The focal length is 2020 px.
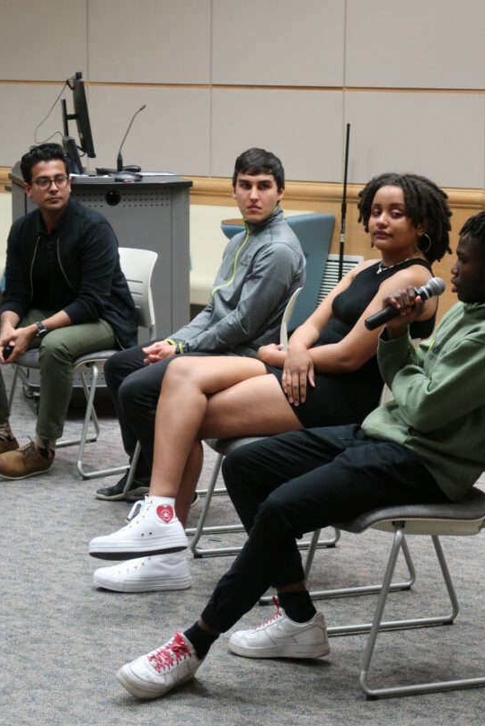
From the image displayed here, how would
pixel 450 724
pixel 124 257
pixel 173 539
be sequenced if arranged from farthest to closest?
1. pixel 124 257
2. pixel 173 539
3. pixel 450 724

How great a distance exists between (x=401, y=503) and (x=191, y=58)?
8.38 m

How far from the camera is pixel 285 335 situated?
6.45 metres

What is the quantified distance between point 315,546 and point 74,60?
8.06 metres

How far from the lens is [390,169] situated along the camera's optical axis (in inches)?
470

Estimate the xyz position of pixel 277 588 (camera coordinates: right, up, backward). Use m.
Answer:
(0.08, -0.53, -4.77)

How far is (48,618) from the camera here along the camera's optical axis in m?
5.29

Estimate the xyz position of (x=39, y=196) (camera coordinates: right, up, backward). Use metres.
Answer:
(-0.77, 0.63, -7.69)

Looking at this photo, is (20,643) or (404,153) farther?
(404,153)

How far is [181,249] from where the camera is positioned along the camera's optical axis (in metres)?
9.56

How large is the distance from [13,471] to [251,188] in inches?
64.1

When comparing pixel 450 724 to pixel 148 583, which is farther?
pixel 148 583

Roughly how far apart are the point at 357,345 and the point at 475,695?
3.68 ft

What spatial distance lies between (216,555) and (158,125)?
7.03 meters

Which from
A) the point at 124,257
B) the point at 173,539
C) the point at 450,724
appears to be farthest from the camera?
the point at 124,257

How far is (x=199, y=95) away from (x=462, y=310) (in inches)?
316

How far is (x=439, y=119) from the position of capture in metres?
11.6

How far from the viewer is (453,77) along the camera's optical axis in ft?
37.7

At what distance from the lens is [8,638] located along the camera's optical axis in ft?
16.6

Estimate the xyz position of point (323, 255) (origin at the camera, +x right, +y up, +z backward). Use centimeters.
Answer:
(49, 64, -1206)

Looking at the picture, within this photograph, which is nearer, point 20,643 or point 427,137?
point 20,643

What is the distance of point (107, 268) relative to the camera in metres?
7.69

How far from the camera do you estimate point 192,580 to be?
5806mm
